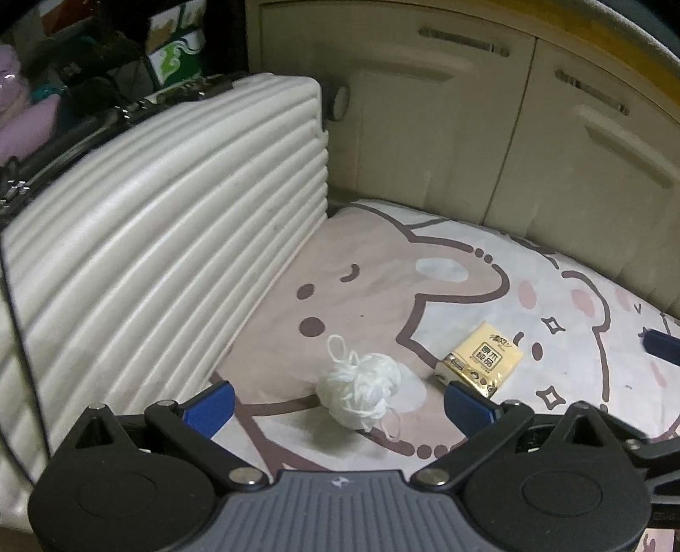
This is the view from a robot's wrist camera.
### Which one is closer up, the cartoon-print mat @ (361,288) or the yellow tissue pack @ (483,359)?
The yellow tissue pack.

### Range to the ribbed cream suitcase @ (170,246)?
0.183 meters.

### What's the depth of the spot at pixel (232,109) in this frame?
0.199 meters.

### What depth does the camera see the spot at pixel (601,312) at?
0.335 meters.

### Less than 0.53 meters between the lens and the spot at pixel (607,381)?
Yes.

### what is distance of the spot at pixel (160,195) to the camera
0.159 meters.

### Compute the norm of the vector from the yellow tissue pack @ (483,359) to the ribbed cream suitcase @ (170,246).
0.258 meters.

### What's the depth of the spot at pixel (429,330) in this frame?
0.305 meters.

